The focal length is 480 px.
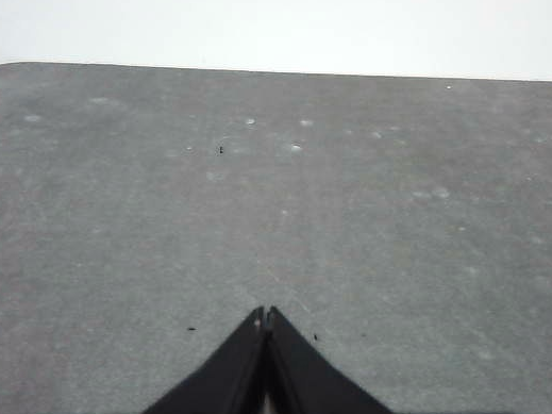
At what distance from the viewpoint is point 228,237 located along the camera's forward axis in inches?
14.10

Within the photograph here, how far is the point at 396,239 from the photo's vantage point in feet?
1.212

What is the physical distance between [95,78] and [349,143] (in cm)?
37.1

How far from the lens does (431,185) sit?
1.473 ft

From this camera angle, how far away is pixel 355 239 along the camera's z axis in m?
0.366

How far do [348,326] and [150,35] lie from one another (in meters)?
0.572

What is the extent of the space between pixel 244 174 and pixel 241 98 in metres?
0.209

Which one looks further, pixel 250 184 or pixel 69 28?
pixel 69 28

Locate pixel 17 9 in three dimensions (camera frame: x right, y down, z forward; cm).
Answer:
(-36.2, -27.7, 68.3)

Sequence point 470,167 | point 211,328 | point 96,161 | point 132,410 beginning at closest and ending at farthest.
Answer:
point 132,410
point 211,328
point 96,161
point 470,167

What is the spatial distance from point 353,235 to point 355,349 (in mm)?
115

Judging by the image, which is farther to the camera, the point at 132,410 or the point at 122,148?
the point at 122,148

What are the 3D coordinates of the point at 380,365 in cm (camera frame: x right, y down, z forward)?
(5.7, 8.7, 26.4)

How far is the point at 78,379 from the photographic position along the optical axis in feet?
0.801

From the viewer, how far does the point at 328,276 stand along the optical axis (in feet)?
1.072

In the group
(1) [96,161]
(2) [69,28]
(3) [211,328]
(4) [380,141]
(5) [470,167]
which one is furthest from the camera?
(2) [69,28]

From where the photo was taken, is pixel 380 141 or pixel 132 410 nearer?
pixel 132 410

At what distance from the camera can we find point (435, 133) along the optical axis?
55.8 centimetres

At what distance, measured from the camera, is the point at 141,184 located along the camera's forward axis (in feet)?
1.376

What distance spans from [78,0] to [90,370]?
598 mm

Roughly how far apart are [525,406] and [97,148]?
0.414 meters

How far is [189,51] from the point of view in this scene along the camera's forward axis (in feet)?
2.360

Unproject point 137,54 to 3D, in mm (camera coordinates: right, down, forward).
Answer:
(-204, -224, 720)
